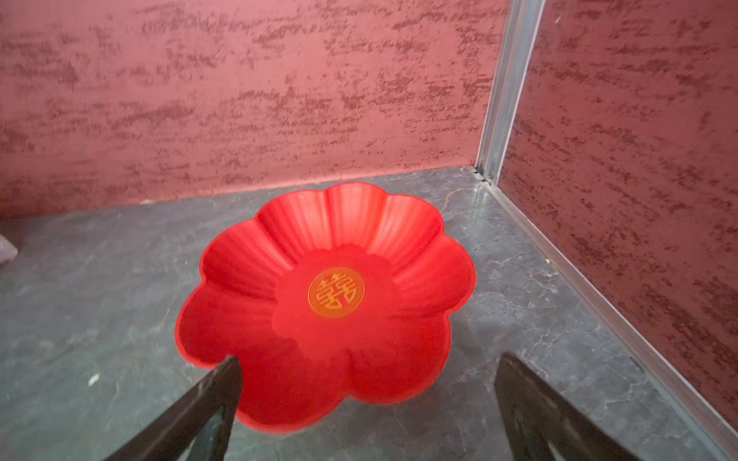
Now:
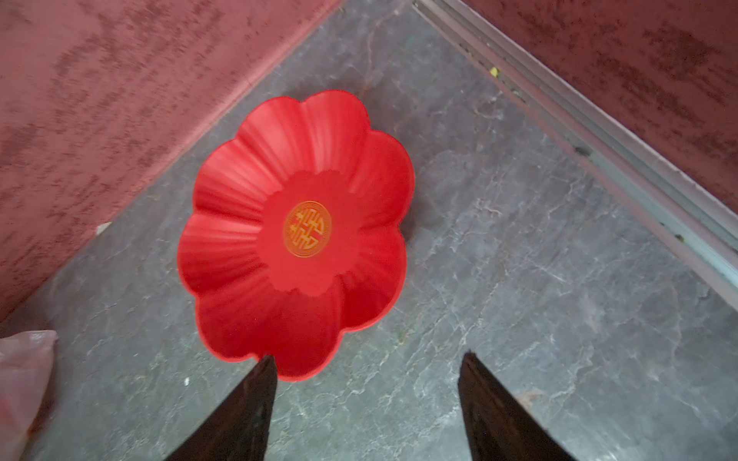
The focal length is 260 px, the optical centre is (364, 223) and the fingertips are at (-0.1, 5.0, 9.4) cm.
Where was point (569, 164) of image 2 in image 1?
[626, 362]
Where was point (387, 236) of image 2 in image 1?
[427, 326]
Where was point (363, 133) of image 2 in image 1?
[431, 238]
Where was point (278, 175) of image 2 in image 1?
[334, 237]
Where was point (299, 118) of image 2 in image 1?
[379, 205]
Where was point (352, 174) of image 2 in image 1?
[403, 267]
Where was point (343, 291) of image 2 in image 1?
[349, 366]
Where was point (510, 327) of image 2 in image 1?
out of view
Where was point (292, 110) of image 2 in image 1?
[378, 197]
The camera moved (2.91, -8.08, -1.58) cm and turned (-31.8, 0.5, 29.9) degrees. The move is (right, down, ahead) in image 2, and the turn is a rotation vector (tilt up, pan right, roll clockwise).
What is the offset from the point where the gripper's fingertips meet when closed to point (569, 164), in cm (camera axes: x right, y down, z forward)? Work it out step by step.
In image 1: (626, 362)
Lens distortion: small, but non-square pixels can throw off triangulation
Depth by eye ≈ 21.7 cm
Right of the camera ≈ 17.1 cm
Down from the camera ≈ -4.7 cm
Offset = (right, down, depth) - fingertips = (17.1, -4.7, 21.7) - (-0.1, 5.0, 9.4) = (17.2, -9.7, 12.3) cm
Between the fingers? no
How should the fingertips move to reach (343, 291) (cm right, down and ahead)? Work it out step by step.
In image 1: (349, 366)
Lens distortion: small
Without the rotation = (349, 366) rotated by (31.8, -0.5, -29.9) degrees = (378, 206)
Disparity in y = 206 - 291 = -85 px
Pixels from centre = 206 - 223 = -17 px
Depth = (focal length × move down - pixels from centre × move ahead) / disparity = (260 × (-8.08) - (-17) × (-1.58)) / (-85) = (-2100.8 - 26.86) / (-85) = -2127.66 / (-85) = 25.0 cm
Right of the camera ≈ -2.0 cm
Down from the camera ≈ 6.1 cm
Offset = (right, down, depth) - fingertips = (-2.0, 6.1, 25.0) - (-0.1, 5.0, 9.4) = (-1.9, 1.1, 15.6) cm
Between the fingers? no
